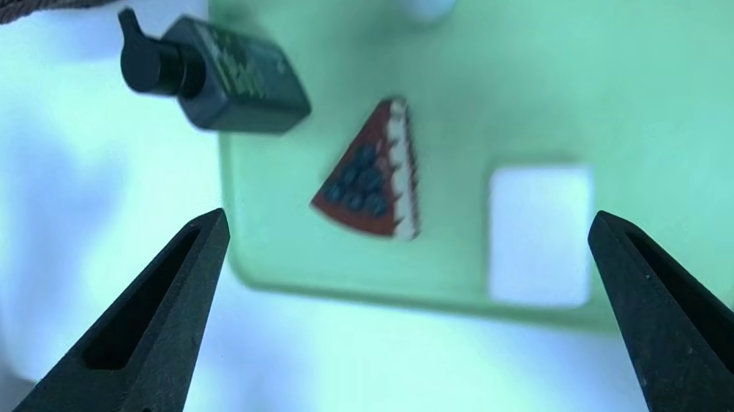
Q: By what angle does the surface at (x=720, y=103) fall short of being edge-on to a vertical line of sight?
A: approximately 89 deg
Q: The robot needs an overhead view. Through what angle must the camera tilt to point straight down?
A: approximately 27 deg
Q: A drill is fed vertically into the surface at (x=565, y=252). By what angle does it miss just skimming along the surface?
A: approximately 89 deg
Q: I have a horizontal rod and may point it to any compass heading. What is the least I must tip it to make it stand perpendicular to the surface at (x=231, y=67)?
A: approximately 1 deg
